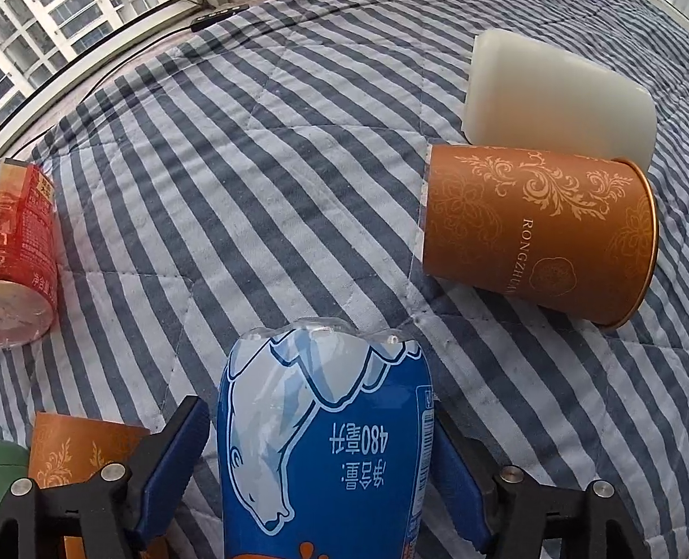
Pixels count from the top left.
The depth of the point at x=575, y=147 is 0.124 m.
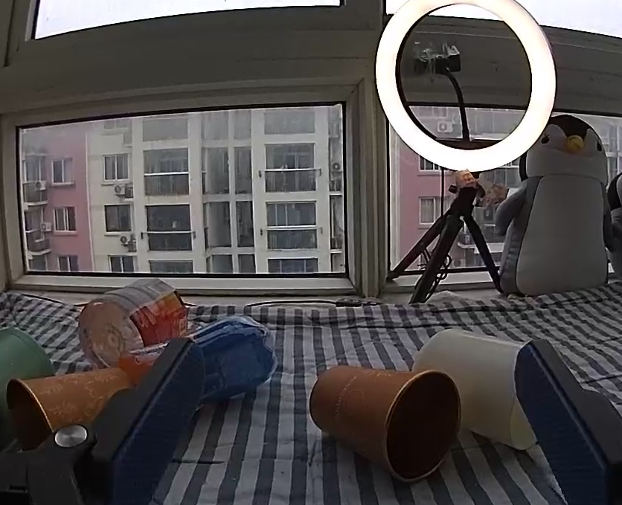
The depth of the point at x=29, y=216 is 0.771 m.
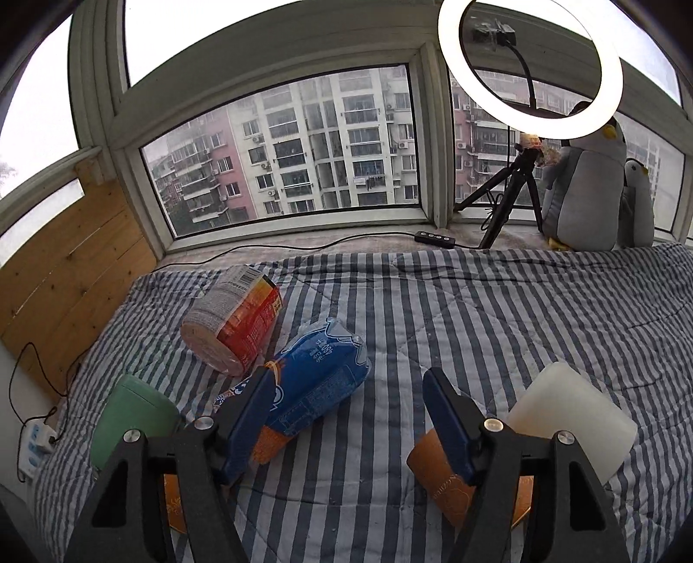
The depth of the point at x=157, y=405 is 0.185 m.
